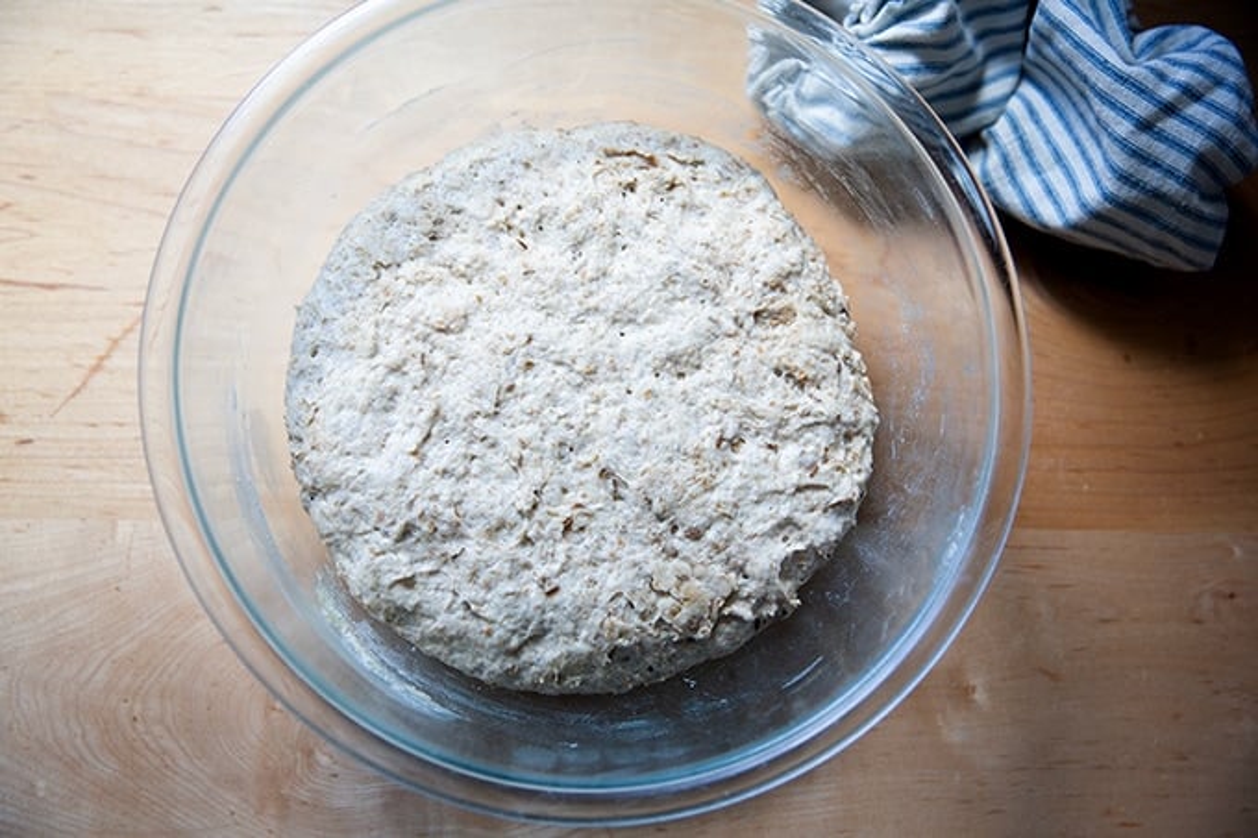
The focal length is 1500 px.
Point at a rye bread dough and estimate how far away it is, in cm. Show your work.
Location: (576, 407)
Endpoints: (287, 413), (870, 402)
Apparent size = sqrt((870 - 287)**2 + (413 - 402)**2) = 583 px
True size ~ 18.0 cm
Depth = focal length * true size / apparent size = 1500 * 18.0 / 583 = 46.3 cm
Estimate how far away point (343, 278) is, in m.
0.477
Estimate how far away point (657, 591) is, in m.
0.454
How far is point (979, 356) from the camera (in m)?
0.489
